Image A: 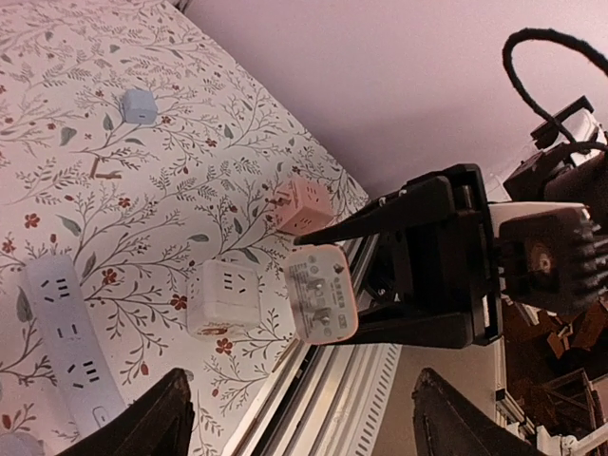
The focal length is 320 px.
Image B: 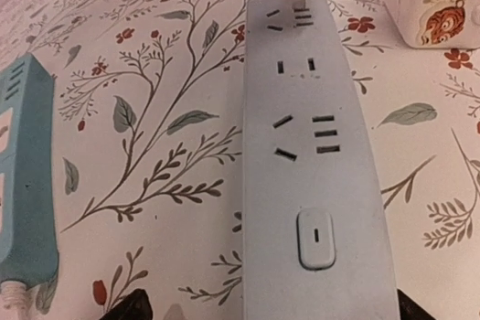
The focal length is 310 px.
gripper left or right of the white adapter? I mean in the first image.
right

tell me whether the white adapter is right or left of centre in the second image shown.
right

